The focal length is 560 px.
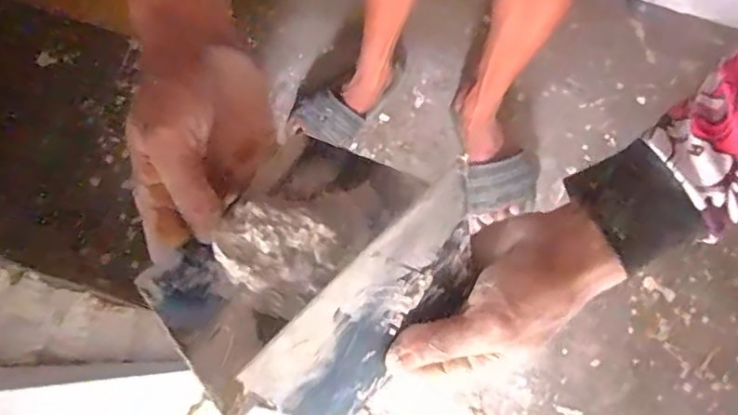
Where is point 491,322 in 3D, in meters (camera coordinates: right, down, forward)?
(0.062, 0.059, 0.285)

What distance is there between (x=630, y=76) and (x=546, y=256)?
966mm

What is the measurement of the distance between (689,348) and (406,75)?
72.5 centimetres

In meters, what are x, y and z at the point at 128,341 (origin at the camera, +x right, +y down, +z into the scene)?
(-0.251, 0.139, 0.571)

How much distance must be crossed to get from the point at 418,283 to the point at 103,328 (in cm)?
36.4

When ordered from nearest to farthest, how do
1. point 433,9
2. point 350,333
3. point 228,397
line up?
point 228,397 → point 350,333 → point 433,9

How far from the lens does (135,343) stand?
0.58 meters

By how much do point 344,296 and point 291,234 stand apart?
0.04m

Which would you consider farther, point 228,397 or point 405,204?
point 405,204

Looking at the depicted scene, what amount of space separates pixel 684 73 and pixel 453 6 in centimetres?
48.9

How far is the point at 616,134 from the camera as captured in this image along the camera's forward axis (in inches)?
42.97

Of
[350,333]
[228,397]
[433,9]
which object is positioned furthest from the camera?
[433,9]

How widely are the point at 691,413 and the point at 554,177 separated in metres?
0.48

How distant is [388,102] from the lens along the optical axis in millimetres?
1081

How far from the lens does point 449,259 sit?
30.7cm

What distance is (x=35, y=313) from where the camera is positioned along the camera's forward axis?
39.3 cm

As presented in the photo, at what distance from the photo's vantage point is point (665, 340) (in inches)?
40.72

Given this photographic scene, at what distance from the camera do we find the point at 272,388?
239 mm

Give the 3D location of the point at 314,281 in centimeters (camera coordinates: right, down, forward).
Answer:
(-2.7, 3.6, 27.1)

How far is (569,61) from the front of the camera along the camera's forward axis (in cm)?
112.1

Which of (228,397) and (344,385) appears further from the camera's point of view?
(344,385)

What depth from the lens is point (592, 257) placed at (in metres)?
0.30
